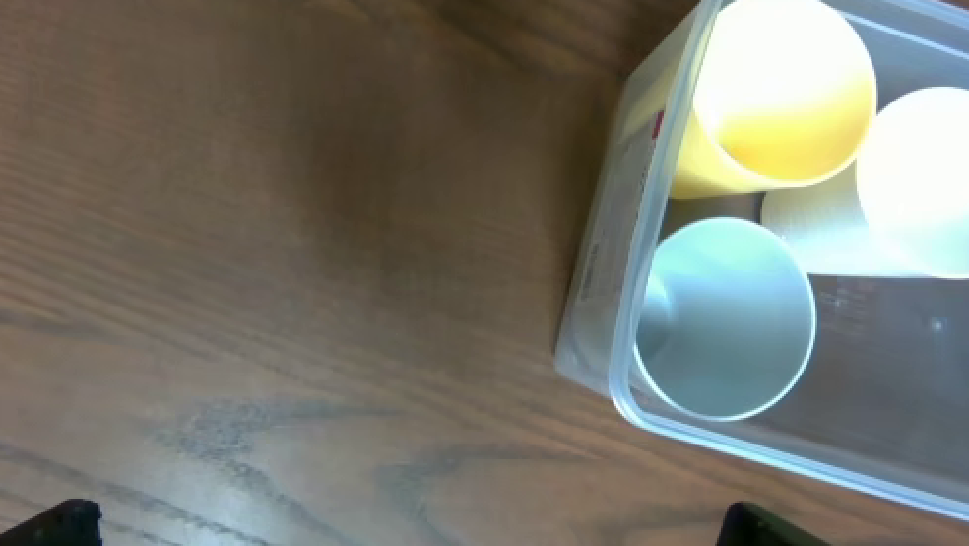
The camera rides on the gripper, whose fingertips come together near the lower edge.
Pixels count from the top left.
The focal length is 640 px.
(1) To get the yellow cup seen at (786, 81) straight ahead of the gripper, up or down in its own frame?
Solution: It's up.
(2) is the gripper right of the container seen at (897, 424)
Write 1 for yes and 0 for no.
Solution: 0
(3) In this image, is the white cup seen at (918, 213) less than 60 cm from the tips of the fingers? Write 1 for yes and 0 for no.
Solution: 1
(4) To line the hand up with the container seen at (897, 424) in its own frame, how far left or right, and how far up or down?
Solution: Move 26.8 cm to the right and 13.4 cm down.
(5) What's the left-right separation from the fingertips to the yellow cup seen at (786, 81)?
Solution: I'd say 16.2 cm to the right.
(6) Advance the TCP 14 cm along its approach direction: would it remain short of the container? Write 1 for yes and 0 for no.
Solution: 1
